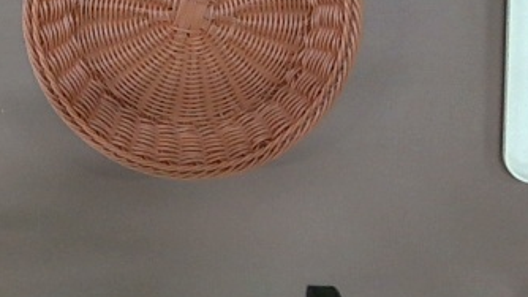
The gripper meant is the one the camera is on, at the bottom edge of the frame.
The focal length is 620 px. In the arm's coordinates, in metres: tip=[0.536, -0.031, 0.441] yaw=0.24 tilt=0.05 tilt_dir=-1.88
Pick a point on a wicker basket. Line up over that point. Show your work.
Wicker basket: pixel (193, 2)
Spot straight below the gripper: (170, 61)
Error right in the image: about 0.022 m
Error up in the image: about 0.055 m
Image right, in the arm's axes = (cos(yaw), sin(yaw)) = (cos(0.24), sin(0.24)) = (0.971, 0.238)
Image up, in the arm's axes = (-sin(yaw), cos(yaw)) = (-0.238, 0.971)
Move = error right * image right + error up * image up = 0.022 * (0.971, 0.238) + 0.055 * (-0.238, 0.971) = (0.008, 0.059) m
New position = tip + move = (0.536, -0.031) + (0.008, 0.059) = (0.544, 0.028) m
Length of the move = sqrt(0.008^2 + 0.059^2) = 0.060 m
Already lined up (within 0.02 m)? 0.060 >= 0.02, so no
